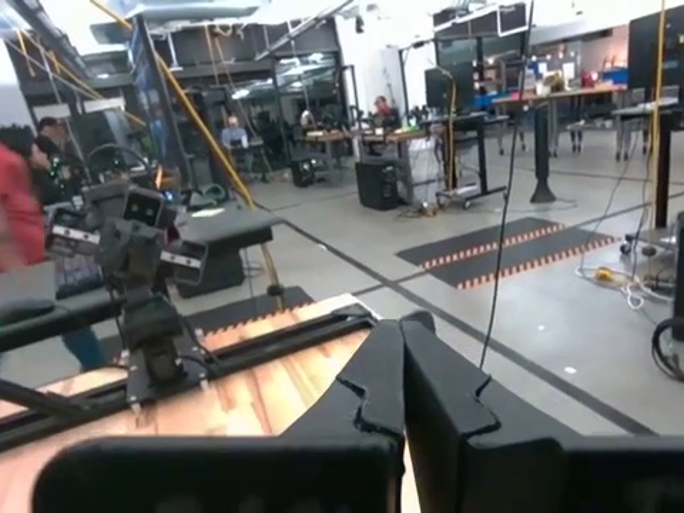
Of the point at <663, 235> and the point at <6, 39>, the more remote from the camera is the point at <6, 39>.
The camera's distance to the point at <315, 87> comes out to 5.67 metres.
The point at <308, 174> appears at a camera distance of 6.12 metres.
The estimated depth of the point at <478, 204> from the camera is 4.89 metres.
The camera is separated from the point at <590, 118> by 5.35 metres.
Along the camera's viewing axis, the point at <683, 285> is 1.93 metres out.
As the crow flies, the point at <663, 235> to the point at <590, 118> is 3.03 metres.
